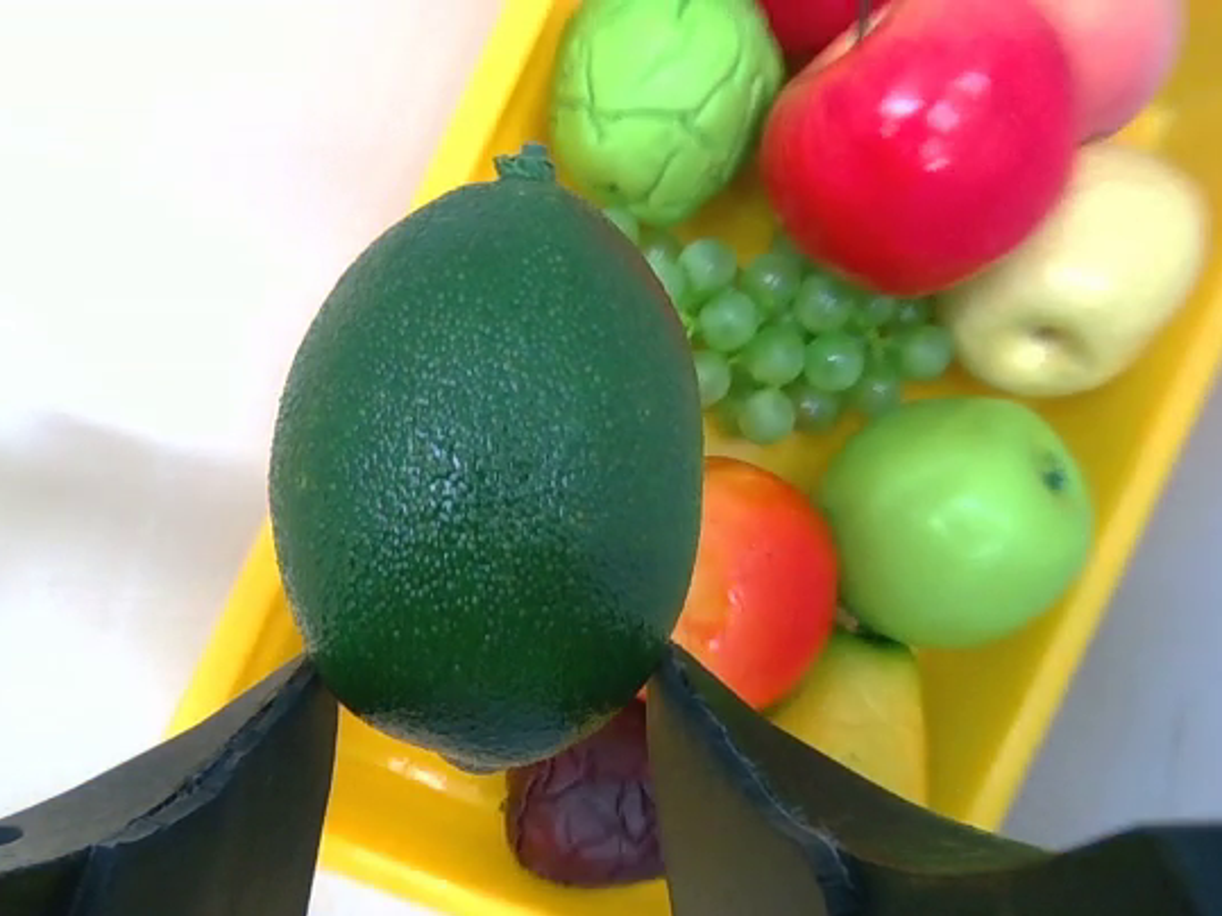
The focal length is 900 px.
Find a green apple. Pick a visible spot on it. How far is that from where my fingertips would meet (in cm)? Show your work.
Where the fingertips would meet: at (492, 666), depth ≈ 14.9 cm
Green apple: at (955, 499), depth ≈ 25.6 cm
Forward = object depth - fingertip depth = 25.6 - 14.9 = 10.7 cm
Right of the fingertips ≈ 12.9 cm
Down from the fingertips ≈ -3.4 cm
Distance = √(forward² + right² + down²) = √(10.7² + 12.9² + (-3.4)²) = 17.1 cm
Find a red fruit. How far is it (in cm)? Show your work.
Pixel: (919, 141)
Opposite edges: (862, 44), (1003, 252)
Apparent size = √((1003 - 862)² + (252 - 44)²) = 251 px
Physical size ≈ 6.6 cm
Depth = focal length × physical size / apparent size = 900 × 6.6 / 251 = 23.7 cm
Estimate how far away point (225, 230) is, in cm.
29.3
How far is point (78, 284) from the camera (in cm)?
28.9
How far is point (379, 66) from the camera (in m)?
0.29
